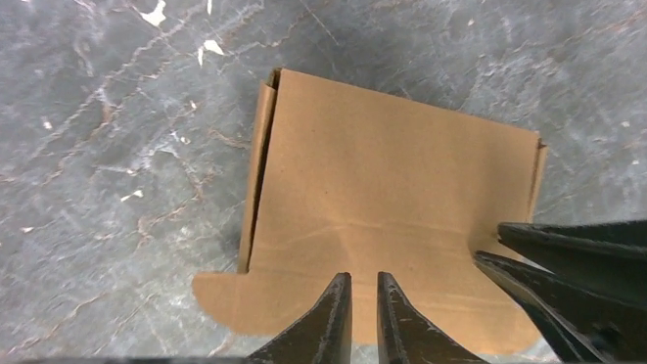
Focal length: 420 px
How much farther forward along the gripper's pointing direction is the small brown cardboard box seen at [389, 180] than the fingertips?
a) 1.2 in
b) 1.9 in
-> b
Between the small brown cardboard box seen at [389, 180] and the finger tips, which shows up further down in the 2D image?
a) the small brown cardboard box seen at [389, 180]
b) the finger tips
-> b
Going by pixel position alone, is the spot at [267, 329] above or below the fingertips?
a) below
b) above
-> a
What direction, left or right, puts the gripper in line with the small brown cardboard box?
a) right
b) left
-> a
